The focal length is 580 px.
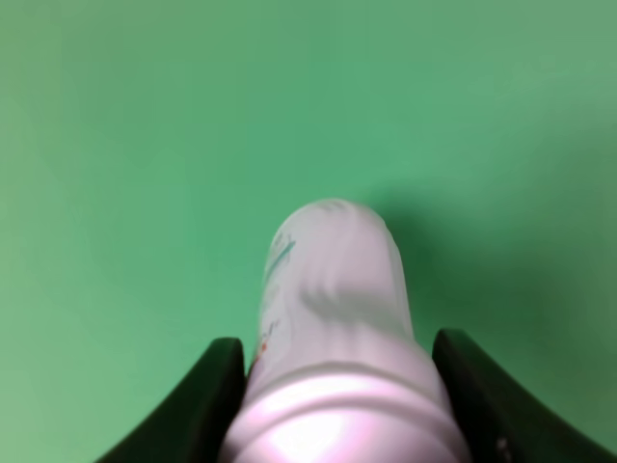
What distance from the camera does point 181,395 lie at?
9.1 cm

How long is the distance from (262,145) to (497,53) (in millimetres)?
129

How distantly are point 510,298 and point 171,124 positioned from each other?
20.0cm

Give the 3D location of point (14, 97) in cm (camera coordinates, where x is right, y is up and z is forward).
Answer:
(-13.9, 6.2, 28.2)

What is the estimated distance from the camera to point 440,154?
30.6 cm

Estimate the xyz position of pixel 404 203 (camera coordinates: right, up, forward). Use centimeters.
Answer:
(5.1, 1.3, 30.7)

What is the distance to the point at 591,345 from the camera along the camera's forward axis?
0.33 m

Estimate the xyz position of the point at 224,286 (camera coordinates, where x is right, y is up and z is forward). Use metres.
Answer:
(-0.043, -0.030, 0.301)

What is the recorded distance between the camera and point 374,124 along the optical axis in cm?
30.1

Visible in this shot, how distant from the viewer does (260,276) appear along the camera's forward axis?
303 mm

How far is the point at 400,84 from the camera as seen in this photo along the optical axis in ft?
0.98

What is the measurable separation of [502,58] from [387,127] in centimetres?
6.9

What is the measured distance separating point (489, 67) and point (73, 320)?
24.6 centimetres

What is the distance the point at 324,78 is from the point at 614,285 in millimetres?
194

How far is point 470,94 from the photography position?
304 mm

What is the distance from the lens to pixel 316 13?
292 millimetres

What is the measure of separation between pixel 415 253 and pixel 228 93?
127 millimetres

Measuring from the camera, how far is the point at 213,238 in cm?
29.8
